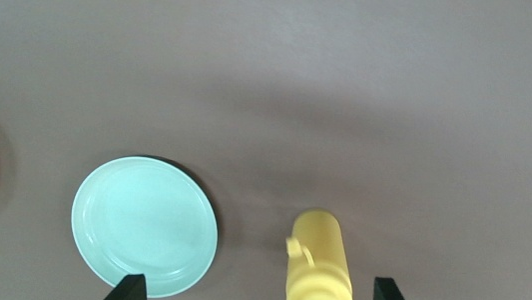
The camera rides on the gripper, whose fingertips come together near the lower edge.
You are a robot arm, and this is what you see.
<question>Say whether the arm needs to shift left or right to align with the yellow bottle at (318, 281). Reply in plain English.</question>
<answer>The yellow bottle at (318, 281)? right.</answer>
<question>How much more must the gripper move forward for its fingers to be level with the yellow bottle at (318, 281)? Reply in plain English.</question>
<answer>That'd be 17.6 cm.</answer>
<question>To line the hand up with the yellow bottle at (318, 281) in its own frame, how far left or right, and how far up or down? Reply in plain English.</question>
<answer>Move the gripper 4.0 cm to the right and 8.4 cm down.</answer>
